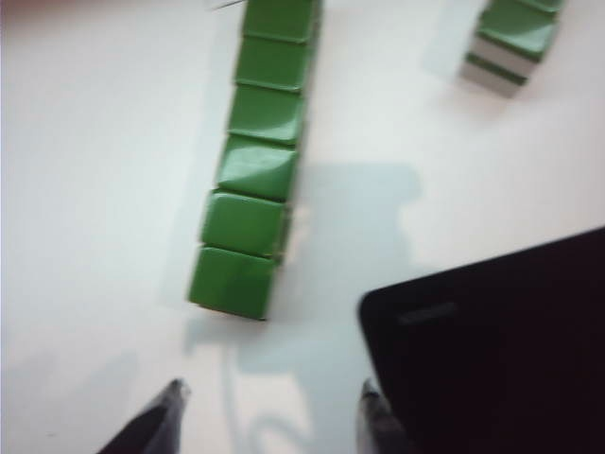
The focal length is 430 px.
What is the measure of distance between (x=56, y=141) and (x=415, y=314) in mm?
269

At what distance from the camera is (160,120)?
0.303 metres

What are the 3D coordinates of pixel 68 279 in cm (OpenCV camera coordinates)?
(-15.5, 3.3, 27.7)

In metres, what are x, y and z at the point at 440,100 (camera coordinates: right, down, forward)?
(0.093, -0.090, 0.306)

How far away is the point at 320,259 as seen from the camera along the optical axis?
11.02 inches

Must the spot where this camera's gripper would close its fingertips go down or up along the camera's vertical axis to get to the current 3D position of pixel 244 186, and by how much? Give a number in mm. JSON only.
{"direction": "up", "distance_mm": 62}

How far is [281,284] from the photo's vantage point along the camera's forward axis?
276mm

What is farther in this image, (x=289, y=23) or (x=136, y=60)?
(x=136, y=60)

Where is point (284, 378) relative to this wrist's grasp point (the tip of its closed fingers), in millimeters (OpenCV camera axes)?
(-7, 54, 168)

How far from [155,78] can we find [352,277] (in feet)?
0.653

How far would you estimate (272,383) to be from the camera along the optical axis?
26.2 cm

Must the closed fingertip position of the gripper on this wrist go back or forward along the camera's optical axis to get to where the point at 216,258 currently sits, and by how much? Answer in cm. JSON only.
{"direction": "forward", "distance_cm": 14.0}

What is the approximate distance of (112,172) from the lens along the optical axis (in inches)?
11.57

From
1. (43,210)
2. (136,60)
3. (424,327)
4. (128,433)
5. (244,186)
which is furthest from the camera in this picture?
(136,60)

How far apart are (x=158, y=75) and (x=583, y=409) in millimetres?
352

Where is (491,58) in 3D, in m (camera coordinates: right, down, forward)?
(0.117, -0.110, 0.280)

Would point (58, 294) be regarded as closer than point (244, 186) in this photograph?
No

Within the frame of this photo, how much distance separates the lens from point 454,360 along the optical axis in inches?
10.29

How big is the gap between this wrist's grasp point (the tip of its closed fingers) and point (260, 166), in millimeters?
170

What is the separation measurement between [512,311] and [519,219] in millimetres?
61

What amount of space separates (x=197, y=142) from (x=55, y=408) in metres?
0.188

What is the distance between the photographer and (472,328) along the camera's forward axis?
0.871 feet

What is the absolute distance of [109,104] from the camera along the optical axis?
305mm

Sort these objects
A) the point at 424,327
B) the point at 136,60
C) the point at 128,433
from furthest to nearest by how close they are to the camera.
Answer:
the point at 136,60 > the point at 424,327 > the point at 128,433

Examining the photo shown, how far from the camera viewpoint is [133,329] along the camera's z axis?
270mm

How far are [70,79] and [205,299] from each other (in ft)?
0.662
